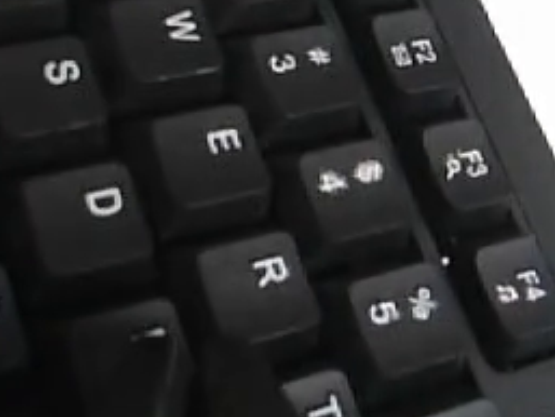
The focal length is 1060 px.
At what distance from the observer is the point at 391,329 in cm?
14.3

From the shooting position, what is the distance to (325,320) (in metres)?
0.143

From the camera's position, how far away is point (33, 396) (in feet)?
0.407

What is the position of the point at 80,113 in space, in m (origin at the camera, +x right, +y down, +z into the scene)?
(-0.026, -0.012, 0.138)

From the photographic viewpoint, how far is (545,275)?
0.512 feet

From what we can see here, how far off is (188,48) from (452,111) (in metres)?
0.043

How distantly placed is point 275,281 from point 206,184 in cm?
1.6

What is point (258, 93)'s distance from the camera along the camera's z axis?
150mm

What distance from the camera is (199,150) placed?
0.142 m

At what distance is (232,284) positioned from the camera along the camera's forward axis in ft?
0.448

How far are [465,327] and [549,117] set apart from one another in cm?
6.4

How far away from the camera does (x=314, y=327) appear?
0.139 meters

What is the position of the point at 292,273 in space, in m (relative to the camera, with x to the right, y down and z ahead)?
(0.002, 0.008, 0.140)

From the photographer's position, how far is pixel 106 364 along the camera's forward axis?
126 mm

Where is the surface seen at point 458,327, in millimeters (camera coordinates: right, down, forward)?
(24, 16, 147)

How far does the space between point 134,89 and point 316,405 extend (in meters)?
0.048
